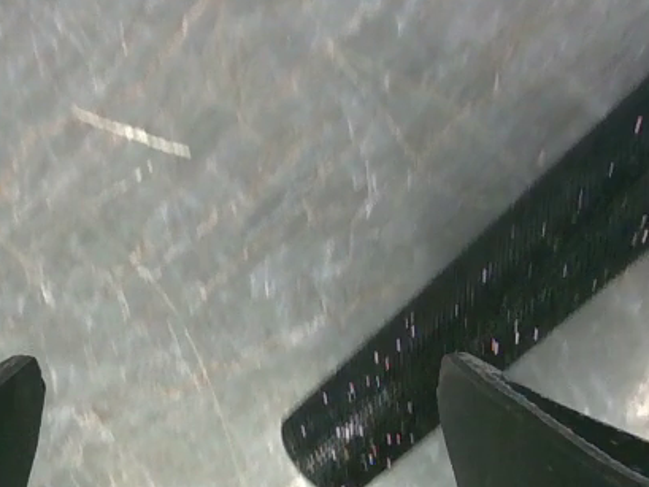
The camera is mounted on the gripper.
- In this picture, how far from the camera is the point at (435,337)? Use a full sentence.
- The z-distance from the camera to the point at (435,337) is 0.225 m.
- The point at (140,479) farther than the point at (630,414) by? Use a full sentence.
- The depth of the point at (140,479) exceeds that of the point at (630,414) by 0.061 m.
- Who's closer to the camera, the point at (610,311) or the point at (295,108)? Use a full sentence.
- Between the point at (610,311) and the point at (295,108), the one more in the foreground is the point at (610,311).
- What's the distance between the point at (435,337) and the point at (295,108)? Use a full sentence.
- Measured in 3D, the distance from the point at (435,337) to the point at (295,108) is 0.115 m.
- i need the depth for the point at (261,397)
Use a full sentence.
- Looking through the camera, the point at (261,397) is about 0.282 m away.
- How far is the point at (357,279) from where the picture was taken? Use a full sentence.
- The z-distance from the camera to the point at (357,279) is 0.272 m.
